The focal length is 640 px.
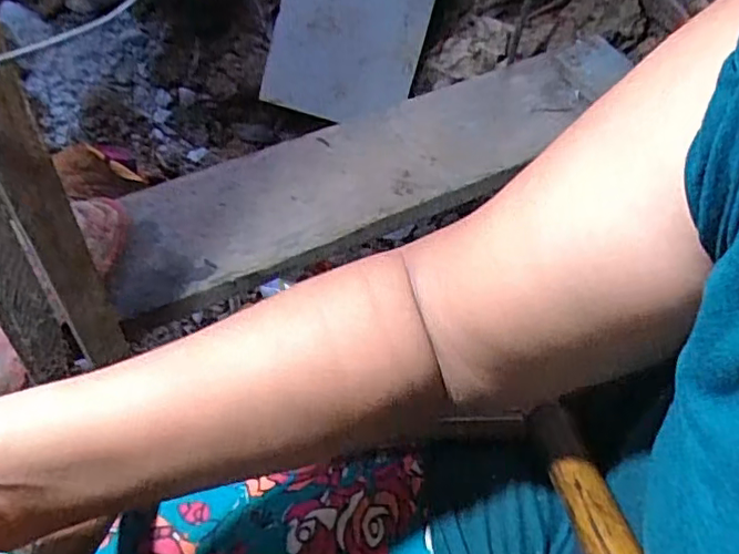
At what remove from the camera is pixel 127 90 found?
1.184 m

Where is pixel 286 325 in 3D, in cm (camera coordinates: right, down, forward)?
(-4.0, 2.3, 30.8)

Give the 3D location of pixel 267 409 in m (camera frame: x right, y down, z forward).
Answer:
(-0.046, 0.060, 0.289)

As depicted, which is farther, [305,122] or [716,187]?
[305,122]

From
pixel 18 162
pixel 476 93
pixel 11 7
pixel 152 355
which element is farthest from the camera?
pixel 11 7

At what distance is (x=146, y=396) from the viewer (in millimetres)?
275

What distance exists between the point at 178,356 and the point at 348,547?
16.8cm

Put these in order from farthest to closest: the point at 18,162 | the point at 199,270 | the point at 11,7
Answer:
the point at 11,7 > the point at 199,270 > the point at 18,162

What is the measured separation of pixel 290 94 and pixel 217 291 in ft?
1.974

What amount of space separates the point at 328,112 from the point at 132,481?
109.0 cm

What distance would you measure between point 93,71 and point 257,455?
3.693 ft

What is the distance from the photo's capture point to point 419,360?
0.314 meters

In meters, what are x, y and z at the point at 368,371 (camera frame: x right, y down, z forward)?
(-0.001, 0.045, 0.304)

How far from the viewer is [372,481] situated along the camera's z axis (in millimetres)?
408

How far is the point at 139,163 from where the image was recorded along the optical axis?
112.0 centimetres

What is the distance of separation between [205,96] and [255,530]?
3.246 ft

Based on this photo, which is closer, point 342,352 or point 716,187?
point 716,187

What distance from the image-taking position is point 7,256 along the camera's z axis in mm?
542

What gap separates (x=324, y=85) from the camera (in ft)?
3.931

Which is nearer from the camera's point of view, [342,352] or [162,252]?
[342,352]

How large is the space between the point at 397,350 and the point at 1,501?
17.4cm

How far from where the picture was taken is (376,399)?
30.9cm

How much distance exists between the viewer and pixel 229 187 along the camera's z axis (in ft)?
2.836
